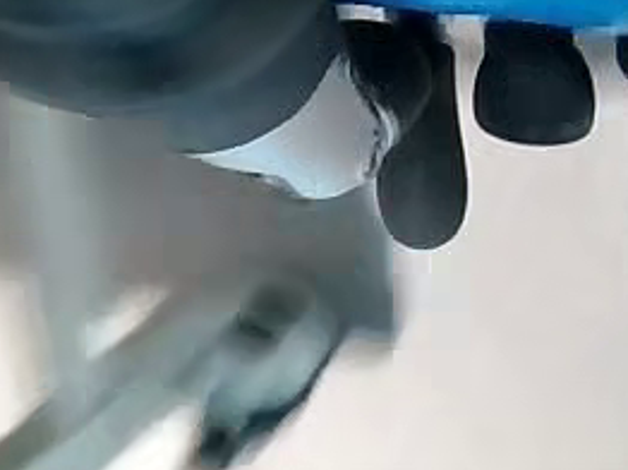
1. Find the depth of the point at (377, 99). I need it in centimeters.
10.8
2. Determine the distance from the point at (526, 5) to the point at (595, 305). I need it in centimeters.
48.9
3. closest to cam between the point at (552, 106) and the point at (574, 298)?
point at (552, 106)
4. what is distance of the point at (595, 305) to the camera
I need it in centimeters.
53.4
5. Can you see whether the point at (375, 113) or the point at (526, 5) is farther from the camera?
point at (375, 113)
